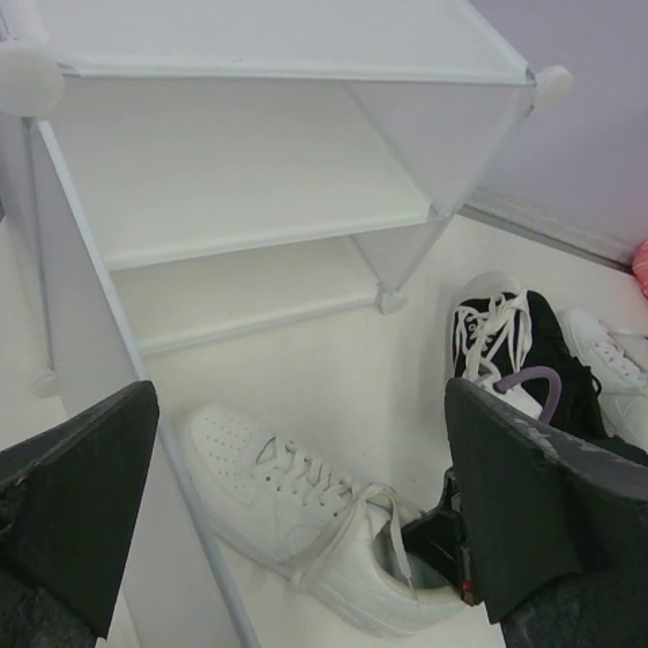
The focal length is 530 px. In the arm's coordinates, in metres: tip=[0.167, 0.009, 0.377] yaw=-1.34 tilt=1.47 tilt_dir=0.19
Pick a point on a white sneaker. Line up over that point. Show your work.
White sneaker: at (315, 525)
Going straight down, the gripper lands at: (161, 575)
Offset right in the picture ≈ 0.108 m
Offset up in the picture ≈ 0.030 m
Picture right, in the arm's axes = (cos(yaw), sin(yaw)) = (cos(-1.34), sin(-1.34)) = (0.229, -0.973)
Picture up, in the arm's axes = (-sin(yaw), cos(yaw)) = (0.973, 0.229)
Move = offset right × picture right + offset up × picture up = 0.108 × (0.229, -0.973) + 0.030 × (0.973, 0.229) = (0.054, -0.098) m
Target = tip + move = (0.167, 0.009) + (0.054, -0.098) = (0.221, -0.089) m
Distance to move = √(0.054² + (-0.098)²) = 0.112 m
Lined up before the move (within 0.02 m)? 0.112 ≥ 0.02, so no
